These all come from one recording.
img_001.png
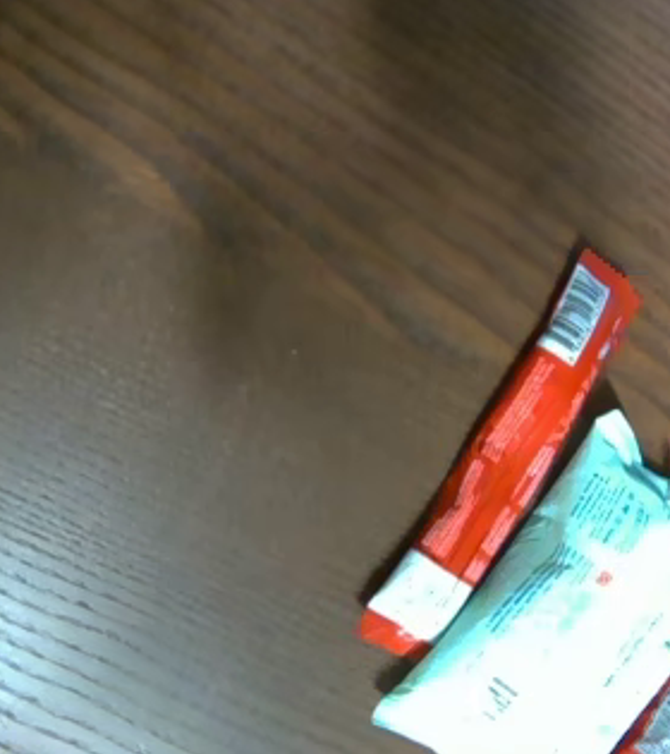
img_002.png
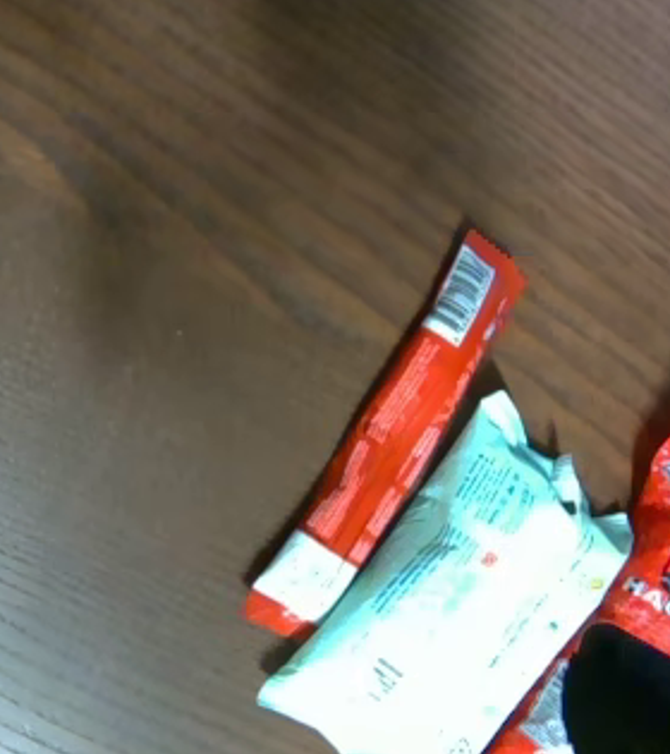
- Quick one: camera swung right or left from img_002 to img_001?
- left
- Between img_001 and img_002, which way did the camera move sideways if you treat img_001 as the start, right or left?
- right
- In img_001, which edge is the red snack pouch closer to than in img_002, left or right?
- right
